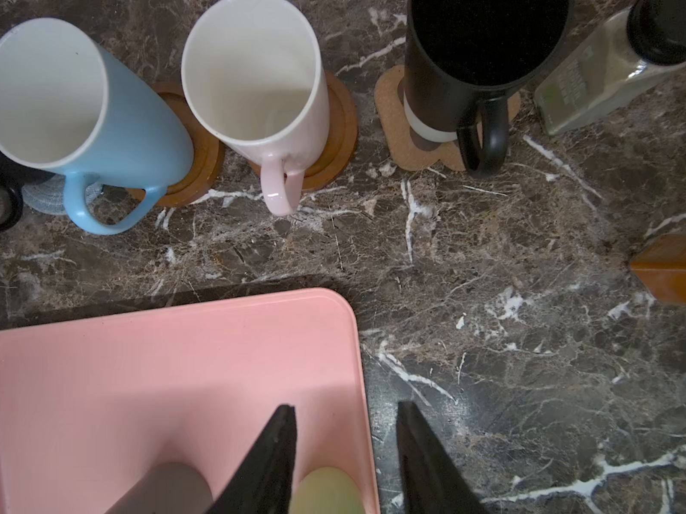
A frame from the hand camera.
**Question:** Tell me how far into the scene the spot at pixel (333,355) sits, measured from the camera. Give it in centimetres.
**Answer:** 26.7

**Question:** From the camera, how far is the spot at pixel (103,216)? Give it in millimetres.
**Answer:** 291

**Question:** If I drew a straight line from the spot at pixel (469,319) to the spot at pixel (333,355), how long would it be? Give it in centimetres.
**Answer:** 12.7

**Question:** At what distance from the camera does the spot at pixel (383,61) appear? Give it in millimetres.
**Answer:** 267

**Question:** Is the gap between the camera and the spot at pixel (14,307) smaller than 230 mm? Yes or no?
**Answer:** No.

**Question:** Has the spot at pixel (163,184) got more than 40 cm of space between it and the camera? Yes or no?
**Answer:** No.

